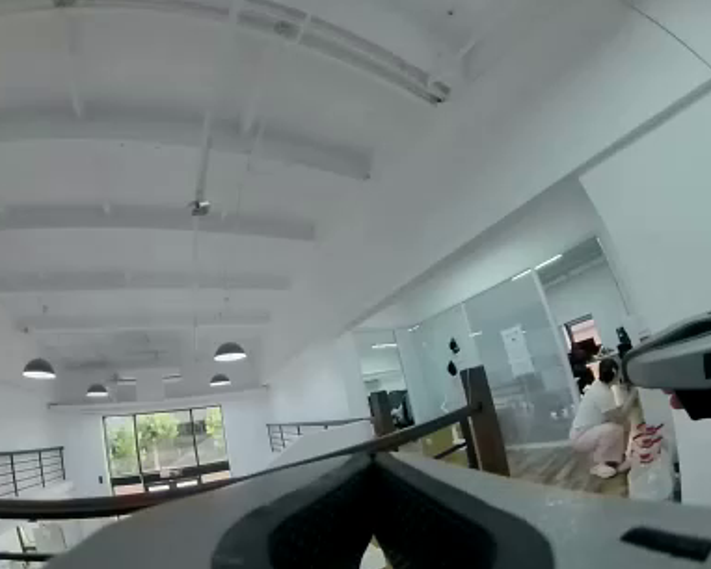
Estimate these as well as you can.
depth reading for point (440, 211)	2.38 m
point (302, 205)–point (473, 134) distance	2.46 m
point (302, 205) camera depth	3.86 m
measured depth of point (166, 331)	5.93 m
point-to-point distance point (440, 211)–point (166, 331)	6.54 m
